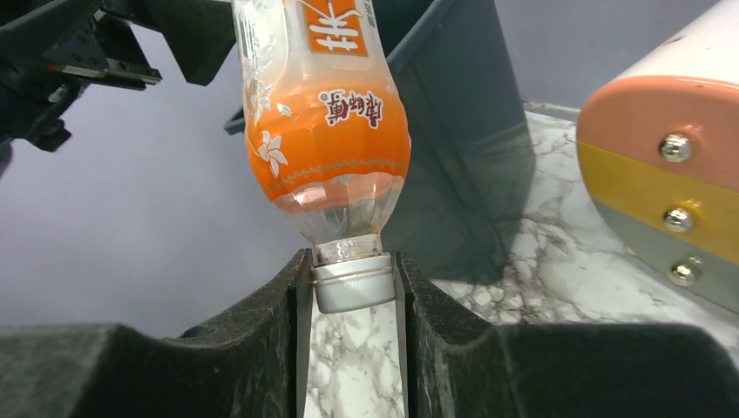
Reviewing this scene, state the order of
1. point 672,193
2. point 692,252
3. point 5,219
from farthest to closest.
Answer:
point 5,219
point 692,252
point 672,193

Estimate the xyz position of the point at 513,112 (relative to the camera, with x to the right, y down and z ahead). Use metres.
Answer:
(0.197, -0.138, 0.524)

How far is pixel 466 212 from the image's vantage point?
0.427 meters

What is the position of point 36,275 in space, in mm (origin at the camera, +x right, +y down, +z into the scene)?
(-535, 102, 594)

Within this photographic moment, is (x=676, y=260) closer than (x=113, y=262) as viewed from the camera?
Yes

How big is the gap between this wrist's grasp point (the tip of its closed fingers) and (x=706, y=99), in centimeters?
25.1

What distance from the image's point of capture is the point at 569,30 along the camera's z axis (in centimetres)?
58.8

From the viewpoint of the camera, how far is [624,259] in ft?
1.462

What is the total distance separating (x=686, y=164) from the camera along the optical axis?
0.905ft

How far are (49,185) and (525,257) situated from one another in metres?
0.702

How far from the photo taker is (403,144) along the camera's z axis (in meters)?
0.136

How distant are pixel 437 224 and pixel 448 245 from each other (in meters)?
0.043

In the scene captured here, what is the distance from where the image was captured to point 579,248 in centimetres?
48.7

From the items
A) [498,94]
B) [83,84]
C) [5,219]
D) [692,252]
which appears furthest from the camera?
[5,219]

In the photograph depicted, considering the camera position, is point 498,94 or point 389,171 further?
point 498,94

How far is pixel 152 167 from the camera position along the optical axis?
602 millimetres

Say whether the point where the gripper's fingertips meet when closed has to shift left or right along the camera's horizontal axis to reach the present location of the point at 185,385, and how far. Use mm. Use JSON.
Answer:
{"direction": "left", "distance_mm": 17}

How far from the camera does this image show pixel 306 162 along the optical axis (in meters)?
0.122

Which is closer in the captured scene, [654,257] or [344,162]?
[344,162]

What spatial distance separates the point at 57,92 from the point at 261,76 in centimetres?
22.9

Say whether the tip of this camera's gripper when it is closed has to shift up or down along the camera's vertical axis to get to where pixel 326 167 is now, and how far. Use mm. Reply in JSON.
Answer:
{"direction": "up", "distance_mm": 33}

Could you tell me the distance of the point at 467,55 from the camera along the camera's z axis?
395mm

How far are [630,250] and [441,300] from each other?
0.456 metres

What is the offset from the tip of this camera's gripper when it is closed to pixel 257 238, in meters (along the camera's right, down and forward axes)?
(-0.211, 0.032, 0.569)

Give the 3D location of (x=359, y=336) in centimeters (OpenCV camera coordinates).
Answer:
(-2.0, 19.1, 57.7)

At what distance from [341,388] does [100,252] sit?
0.454m

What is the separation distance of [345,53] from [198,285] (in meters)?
0.688
